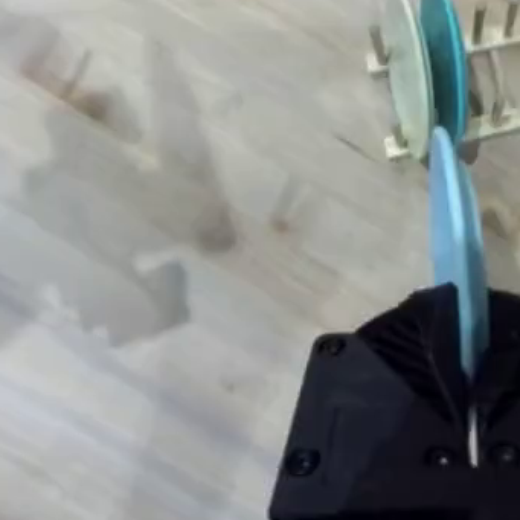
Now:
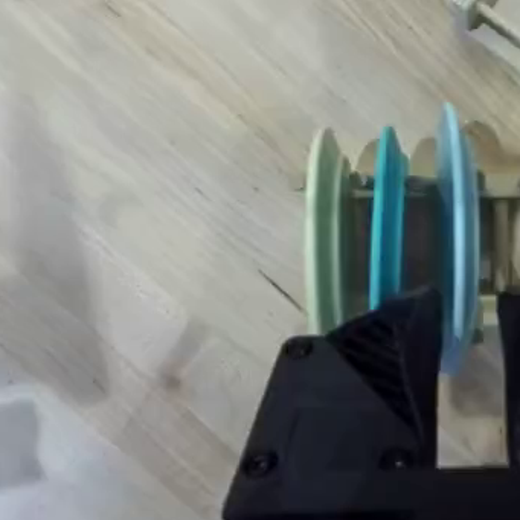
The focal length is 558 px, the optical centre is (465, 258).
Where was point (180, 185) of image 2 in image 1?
[271, 85]
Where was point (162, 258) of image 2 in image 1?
[263, 137]
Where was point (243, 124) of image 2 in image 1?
[309, 38]
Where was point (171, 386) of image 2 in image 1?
[280, 229]
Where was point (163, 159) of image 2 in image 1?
[257, 69]
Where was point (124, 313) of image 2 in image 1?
[240, 181]
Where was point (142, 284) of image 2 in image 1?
[251, 158]
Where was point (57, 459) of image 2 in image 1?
[200, 300]
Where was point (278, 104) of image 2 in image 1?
[331, 21]
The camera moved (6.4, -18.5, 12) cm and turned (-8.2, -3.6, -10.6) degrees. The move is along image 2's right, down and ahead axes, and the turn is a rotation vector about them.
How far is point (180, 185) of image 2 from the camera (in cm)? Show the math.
Match in image 1: (271, 85)
Lens distortion: small
Without the rotation = (271, 85) rotated by (8.2, 3.6, 10.6) degrees = (343, -34)
Disparity in y = -34 - 185 = -219 px
Pixels from centre = -34 - 258 = -292 px
Depth = (focal length · move down - pixels from centre · move ahead) / disparity = (558 · (-18.5) - (-292) · 12) / (-219) = (-10323 - (-3504)) / (-219) = -6819 / (-219) = 31.1 cm
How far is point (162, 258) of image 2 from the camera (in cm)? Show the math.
Match in image 1: (263, 137)
Lens distortion: small
Without the rotation = (263, 137) rotated by (8.2, 3.6, 10.6) degrees = (327, 20)
Disparity in y = 20 - 258 = -238 px
Pixels from centre = 20 - 258 = -238 px
Depth = (focal length · move down - pixels from centre · move ahead) / disparity = (558 · (-18.5) - (-238) · 12) / (-238) = (-10323 - (-2856)) / (-238) = -7467 / (-238) = 31.4 cm
